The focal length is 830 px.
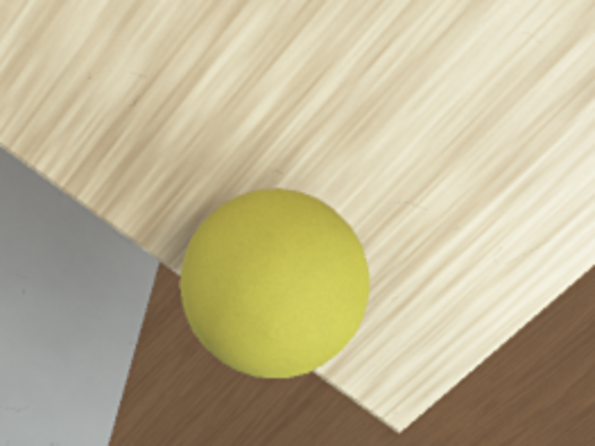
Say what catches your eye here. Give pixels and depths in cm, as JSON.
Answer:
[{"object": "ball", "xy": [274, 284], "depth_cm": 18.8}]

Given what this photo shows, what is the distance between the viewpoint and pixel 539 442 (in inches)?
52.75

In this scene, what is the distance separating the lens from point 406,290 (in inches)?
9.50

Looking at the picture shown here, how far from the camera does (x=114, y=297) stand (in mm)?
712

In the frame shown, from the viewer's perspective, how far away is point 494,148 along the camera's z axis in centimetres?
22.4

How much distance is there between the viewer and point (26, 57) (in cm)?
21.2

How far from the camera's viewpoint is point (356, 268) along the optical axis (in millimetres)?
199

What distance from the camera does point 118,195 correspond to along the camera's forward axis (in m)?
0.228
